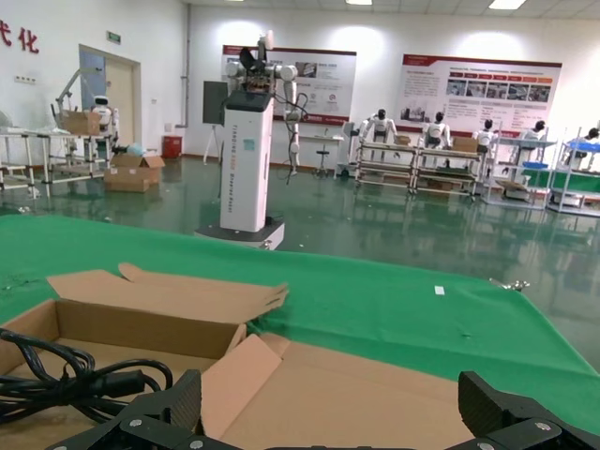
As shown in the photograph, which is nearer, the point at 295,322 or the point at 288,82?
the point at 295,322

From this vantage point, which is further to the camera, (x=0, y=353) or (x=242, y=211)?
(x=242, y=211)

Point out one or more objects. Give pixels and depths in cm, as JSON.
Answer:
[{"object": "lid", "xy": [375, 395], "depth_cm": 40.2}]

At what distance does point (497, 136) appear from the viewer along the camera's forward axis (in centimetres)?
566.7

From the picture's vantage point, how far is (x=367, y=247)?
335.8 centimetres

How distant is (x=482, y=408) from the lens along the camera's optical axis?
133mm

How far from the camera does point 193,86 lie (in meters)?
6.900

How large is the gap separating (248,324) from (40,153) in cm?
528.1

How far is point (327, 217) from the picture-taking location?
415.2 centimetres

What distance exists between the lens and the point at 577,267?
10.601 feet

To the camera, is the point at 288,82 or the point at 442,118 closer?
the point at 288,82

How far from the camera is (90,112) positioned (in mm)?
4741

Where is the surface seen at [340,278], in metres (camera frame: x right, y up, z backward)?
(0.075, -0.100, -0.711)

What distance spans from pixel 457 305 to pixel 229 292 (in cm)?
39.6

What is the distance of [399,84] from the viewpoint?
20.222 feet

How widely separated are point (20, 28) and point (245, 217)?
4.299 m

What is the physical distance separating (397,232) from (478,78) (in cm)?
368.7

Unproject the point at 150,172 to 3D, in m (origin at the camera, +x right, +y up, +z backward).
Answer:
(-2.069, 0.754, -4.999)
